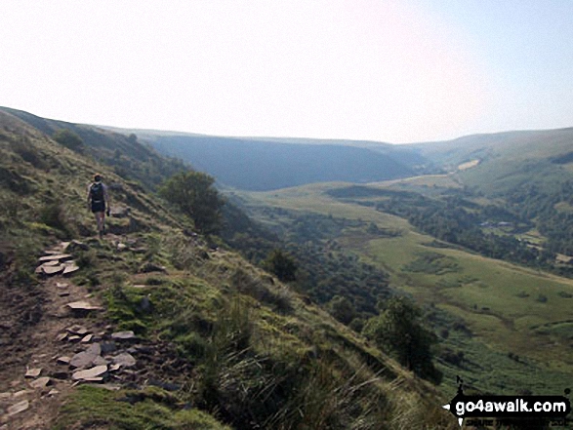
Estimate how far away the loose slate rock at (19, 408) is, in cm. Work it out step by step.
Edge pixels: (7, 412), (29, 403)
Real size: about 31.8 cm
Size in the image = sqrt((29 - 7)^2 + (412 - 403)^2) = 24 px
Focal length: about 370 px
Depth = focal length * real size / size in the image = 370 * 31.8 / 24 = 490.2 cm
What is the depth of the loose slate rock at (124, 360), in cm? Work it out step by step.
Edge pixels: (113, 356), (134, 365)
Real size: about 37.6 cm
Size in the image = sqrt((134 - 113)^2 + (365 - 356)^2) = 23 px
Depth = focal length * real size / size in the image = 370 * 37.6 / 23 = 604.9 cm
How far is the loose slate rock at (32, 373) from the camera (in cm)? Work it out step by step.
Edge pixels: (25, 372), (41, 373)
Real size: about 24.9 cm
Size in the image = sqrt((41 - 25)^2 + (373 - 372)^2) = 16 px
Depth = focal length * real size / size in the image = 370 * 24.9 / 16 = 575.8 cm
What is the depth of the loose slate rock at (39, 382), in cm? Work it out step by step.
Edge pixels: (31, 387), (49, 377)
Real size: about 30.5 cm
Size in the image = sqrt((49 - 31)^2 + (387 - 377)^2) = 21 px
Depth = focal length * real size / size in the image = 370 * 30.5 / 21 = 537.4 cm
